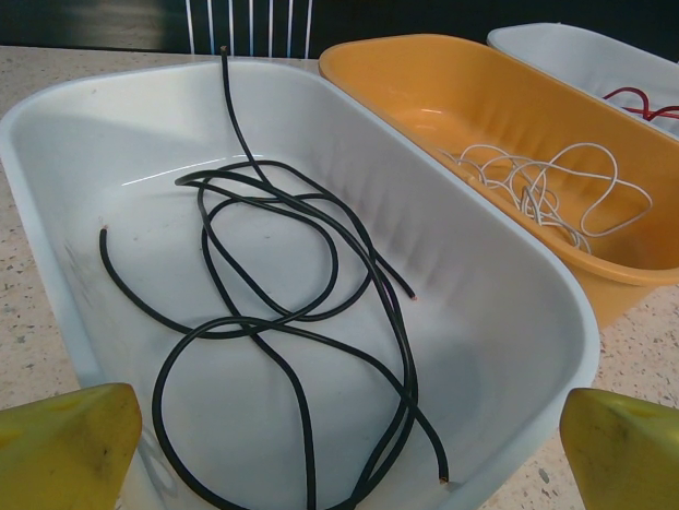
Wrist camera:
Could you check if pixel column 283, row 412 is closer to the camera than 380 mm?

Yes

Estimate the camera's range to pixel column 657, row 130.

~263 mm

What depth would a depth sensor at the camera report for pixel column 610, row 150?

~284 mm

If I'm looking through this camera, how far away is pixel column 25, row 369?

~173 mm

